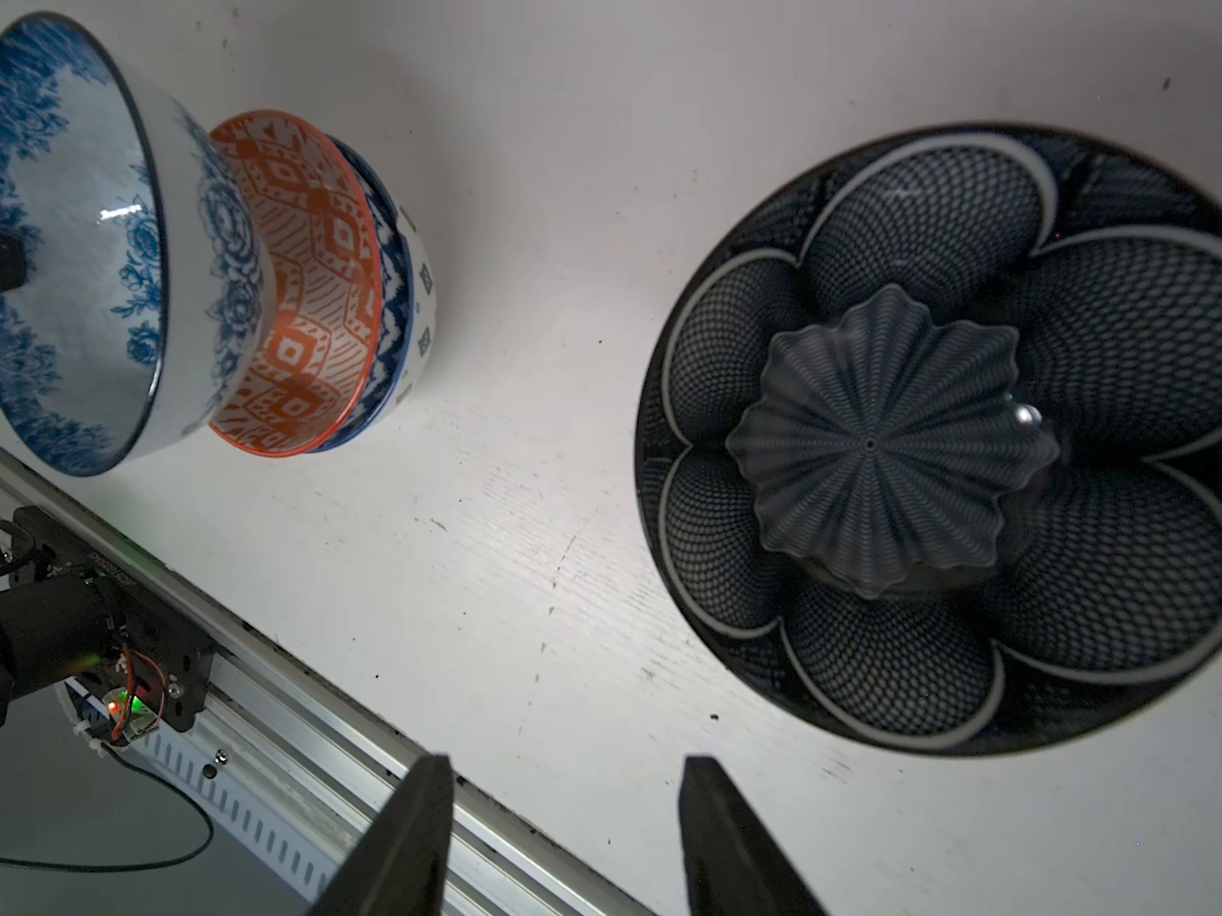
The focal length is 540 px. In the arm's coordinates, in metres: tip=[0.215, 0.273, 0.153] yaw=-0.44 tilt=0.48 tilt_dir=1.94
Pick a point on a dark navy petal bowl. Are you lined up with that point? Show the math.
Dark navy petal bowl: at (1113, 334)
Where the gripper would land: (676, 560)
Offset right in the image ≈ 0.097 m
Offset up in the image ≈ 0.076 m
Image right, in the arm's axes = (cos(yaw), sin(yaw)) = (cos(-0.44), sin(-0.44)) = (0.905, -0.426)
Image up, in the arm's axes = (-sin(yaw), cos(yaw)) = (0.426, 0.905)
Move = offset right × image right + offset up × image up = 0.097 × (0.905, -0.426) + 0.076 × (0.426, 0.905) = (0.120, 0.027) m
Target = tip + move = (0.215, 0.273) + (0.120, 0.027) = (0.335, 0.300) m
Length of the move = √(0.120² + 0.027²) = 0.123 m
Lined up (within 0.02 m)? 0.123 ≥ 0.02, so no
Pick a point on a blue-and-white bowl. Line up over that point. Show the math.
Blue-and-white bowl: at (416, 285)
Where the gripper would land: (676, 560)
Offset right in the image ≈ -0.092 m
Offset up in the image ≈ 0.102 m
Image right, in the arm's axes = (cos(yaw), sin(yaw)) = (cos(-0.44), sin(-0.44)) = (0.905, -0.426)
Image up, in the arm's axes = (-sin(yaw), cos(yaw)) = (0.426, 0.905)
Move = offset right × image right + offset up × image up = -0.092 × (0.905, -0.426) + 0.102 × (0.426, 0.905) = (-0.040, 0.132) m
Target = tip + move = (0.215, 0.273) + (-0.040, 0.132) = (0.175, 0.405) m
Length of the move = √((-0.040)² + 0.132²) = 0.138 m
Already lined up (within 0.02 m)? 0.138 ≥ 0.02, so no
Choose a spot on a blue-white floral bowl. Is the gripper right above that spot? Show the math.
Blue-white floral bowl: at (62, 241)
Where the gripper would land: (676, 560)
Offset right in the image ≈ -0.196 m
Offset up in the image ≈ 0.112 m
Image right, in the arm's axes = (cos(yaw), sin(yaw)) = (cos(-0.44), sin(-0.44)) = (0.905, -0.426)
Image up, in the arm's axes = (-sin(yaw), cos(yaw)) = (0.426, 0.905)
Move = offset right × image right + offset up × image up = -0.196 × (0.905, -0.426) + 0.112 × (0.426, 0.905) = (-0.130, 0.185) m
Target = tip + move = (0.215, 0.273) + (-0.130, 0.185) = (0.085, 0.458) m
Length of the move = √((-0.130)² + 0.185²) = 0.226 m
Lined up (within 0.02 m)? 0.226 ≥ 0.02, so no
